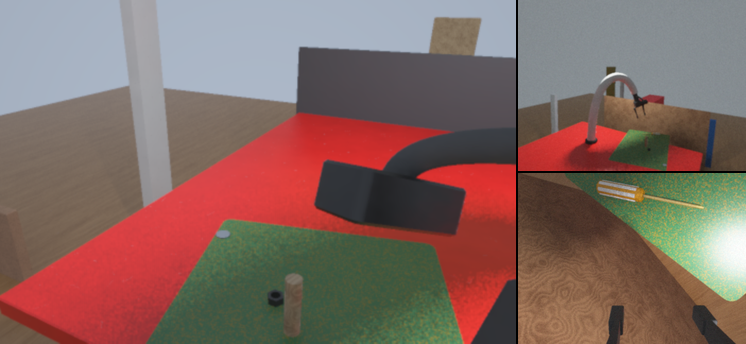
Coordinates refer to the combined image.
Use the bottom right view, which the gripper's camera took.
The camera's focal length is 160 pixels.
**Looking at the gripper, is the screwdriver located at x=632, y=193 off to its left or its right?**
With respect to the fingers, the screwdriver located at x=632, y=193 is located on the left.

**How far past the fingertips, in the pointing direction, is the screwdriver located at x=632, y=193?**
The forward distance from the fingertips along the gripper's pointing direction to the screwdriver located at x=632, y=193 is 11.9 cm.

